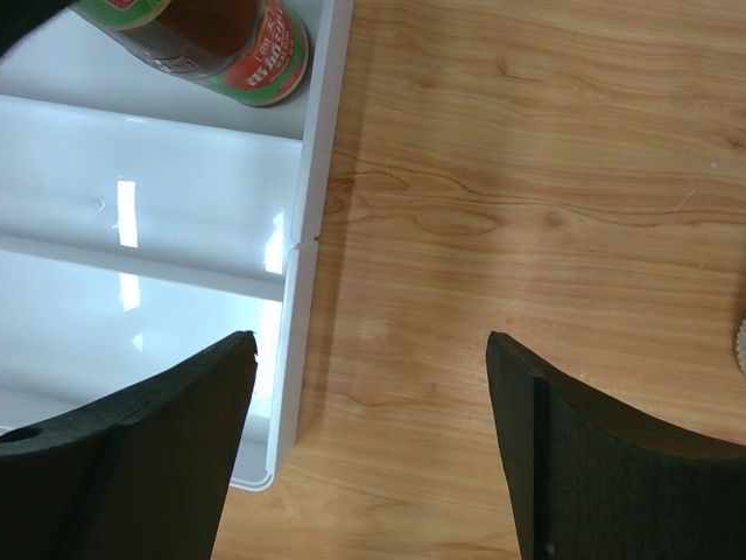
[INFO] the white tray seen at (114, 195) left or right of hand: left
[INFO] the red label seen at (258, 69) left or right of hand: left
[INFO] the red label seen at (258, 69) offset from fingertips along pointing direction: 117 millimeters
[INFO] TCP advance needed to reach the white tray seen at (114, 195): 142 millimeters
